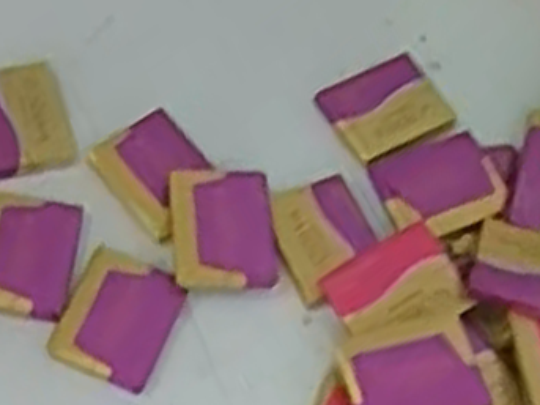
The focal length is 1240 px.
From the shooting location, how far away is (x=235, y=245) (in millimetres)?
387

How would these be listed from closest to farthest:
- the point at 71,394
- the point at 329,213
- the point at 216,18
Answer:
the point at 71,394
the point at 329,213
the point at 216,18

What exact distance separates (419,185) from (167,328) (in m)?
0.097

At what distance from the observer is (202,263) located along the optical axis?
38.4 cm

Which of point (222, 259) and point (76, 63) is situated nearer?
point (222, 259)

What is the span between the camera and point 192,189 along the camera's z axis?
395mm

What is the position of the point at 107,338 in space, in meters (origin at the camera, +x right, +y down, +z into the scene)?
(-0.049, 0.041, 0.372)

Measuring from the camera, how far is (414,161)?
418 mm

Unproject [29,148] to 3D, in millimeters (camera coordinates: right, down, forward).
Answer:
(-78, -17, 400)

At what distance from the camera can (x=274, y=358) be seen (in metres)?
0.379

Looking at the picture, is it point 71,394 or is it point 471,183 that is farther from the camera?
point 471,183

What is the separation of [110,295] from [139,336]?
16 mm

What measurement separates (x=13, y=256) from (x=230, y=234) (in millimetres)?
68

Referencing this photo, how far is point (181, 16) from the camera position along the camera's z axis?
17.67 inches

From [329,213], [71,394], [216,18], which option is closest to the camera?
[71,394]

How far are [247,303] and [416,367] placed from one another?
5.5 cm

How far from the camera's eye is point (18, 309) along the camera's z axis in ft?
1.230

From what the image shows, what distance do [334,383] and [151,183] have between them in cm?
8.6

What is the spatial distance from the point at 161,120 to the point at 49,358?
0.091 metres

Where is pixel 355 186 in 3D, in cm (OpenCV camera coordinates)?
(2.8, -0.5, 41.3)

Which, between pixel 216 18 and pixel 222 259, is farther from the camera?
pixel 216 18

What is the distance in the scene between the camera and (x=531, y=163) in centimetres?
41.6

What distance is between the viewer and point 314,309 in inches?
15.28
